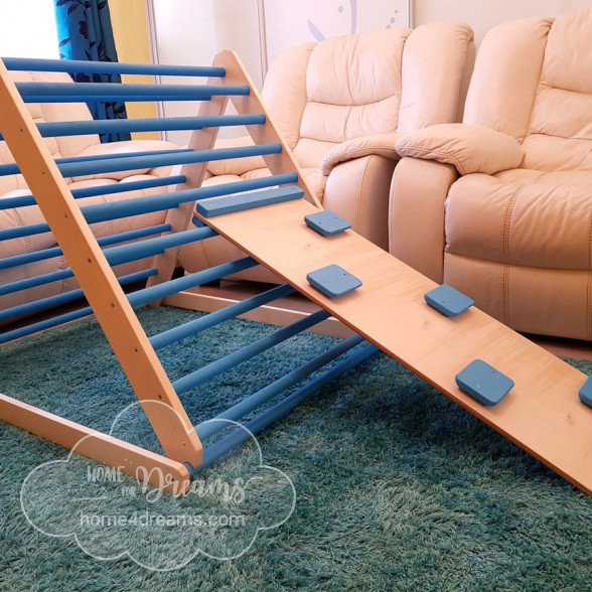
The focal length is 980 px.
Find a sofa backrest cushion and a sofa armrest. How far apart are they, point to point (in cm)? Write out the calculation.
Sofa backrest cushion: at (366, 86), depth ≈ 331.0 cm
Sofa armrest: at (463, 147), depth ≈ 249.5 cm
Difference across the image ≈ 38.1 cm
Depth difference = 331.0 - 249.5 = 81.5 cm
Straight-line distance = √(difference across the image² + depth difference²) = √(38.1² + 81.5²) = 90.0 cm
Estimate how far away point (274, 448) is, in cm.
198.9
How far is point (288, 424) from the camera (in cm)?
207.5
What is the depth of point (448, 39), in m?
3.12
